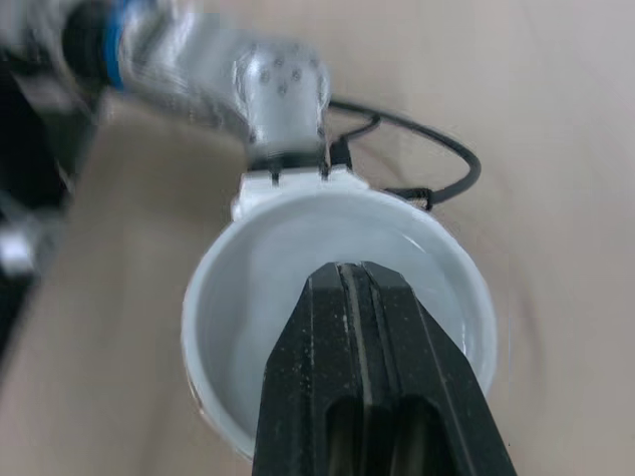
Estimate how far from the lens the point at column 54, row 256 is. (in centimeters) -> 23.6 cm.
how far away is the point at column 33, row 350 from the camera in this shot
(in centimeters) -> 20.9 cm.
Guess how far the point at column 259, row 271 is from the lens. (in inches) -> 3.9 in.
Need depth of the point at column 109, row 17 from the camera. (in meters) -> 0.223 m.
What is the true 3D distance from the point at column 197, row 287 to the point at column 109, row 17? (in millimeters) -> 214 mm.
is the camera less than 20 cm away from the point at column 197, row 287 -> Yes.
